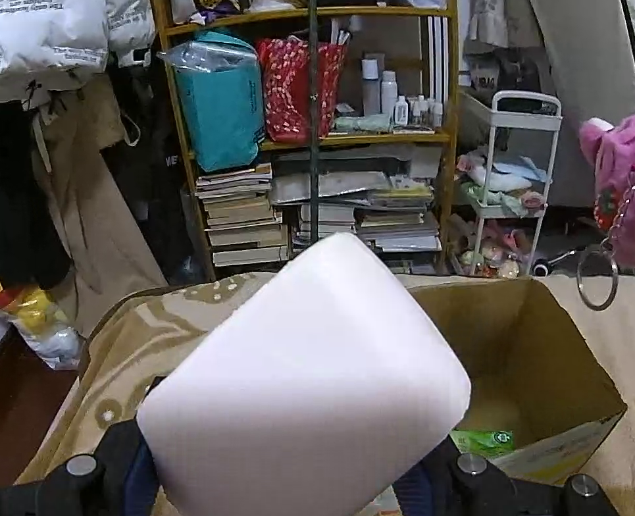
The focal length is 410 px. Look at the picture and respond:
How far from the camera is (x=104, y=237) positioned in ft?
3.026

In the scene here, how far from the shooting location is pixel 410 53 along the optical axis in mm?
1087

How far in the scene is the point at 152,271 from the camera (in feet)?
3.304

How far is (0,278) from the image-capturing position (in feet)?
2.404

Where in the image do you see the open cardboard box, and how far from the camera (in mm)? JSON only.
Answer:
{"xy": [537, 371], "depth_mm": 293}

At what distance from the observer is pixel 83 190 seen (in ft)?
2.765

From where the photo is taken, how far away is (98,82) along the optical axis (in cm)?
80.1

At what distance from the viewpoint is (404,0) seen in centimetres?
82.0

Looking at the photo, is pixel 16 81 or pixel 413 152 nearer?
pixel 16 81

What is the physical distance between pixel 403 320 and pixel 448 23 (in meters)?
0.975

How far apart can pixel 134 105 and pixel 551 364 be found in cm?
108.3

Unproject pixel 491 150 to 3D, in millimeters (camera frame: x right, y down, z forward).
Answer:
(399, -247, 847)

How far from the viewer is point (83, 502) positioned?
5.7 centimetres

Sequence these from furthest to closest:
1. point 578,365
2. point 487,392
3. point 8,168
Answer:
1. point 8,168
2. point 487,392
3. point 578,365

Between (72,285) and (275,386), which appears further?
(72,285)

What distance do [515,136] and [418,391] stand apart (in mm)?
1220

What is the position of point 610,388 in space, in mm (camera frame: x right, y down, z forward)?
(190, 78, 200)

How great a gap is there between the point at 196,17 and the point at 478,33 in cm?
78.6
